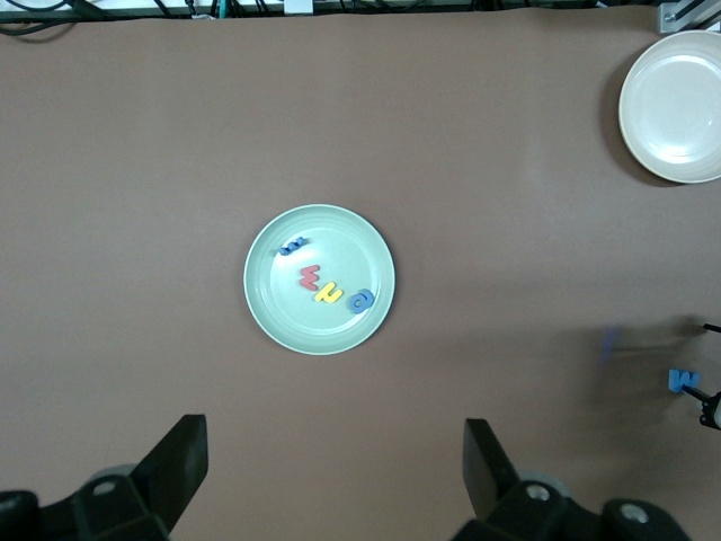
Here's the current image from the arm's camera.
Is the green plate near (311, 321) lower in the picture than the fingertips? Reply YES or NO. NO.
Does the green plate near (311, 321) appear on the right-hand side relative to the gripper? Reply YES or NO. NO.
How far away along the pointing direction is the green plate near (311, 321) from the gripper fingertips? 43.2 centimeters along the approach axis.
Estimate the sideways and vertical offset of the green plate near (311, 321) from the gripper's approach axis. Move the gripper 6.2 centimeters left and 3.9 centimeters down.
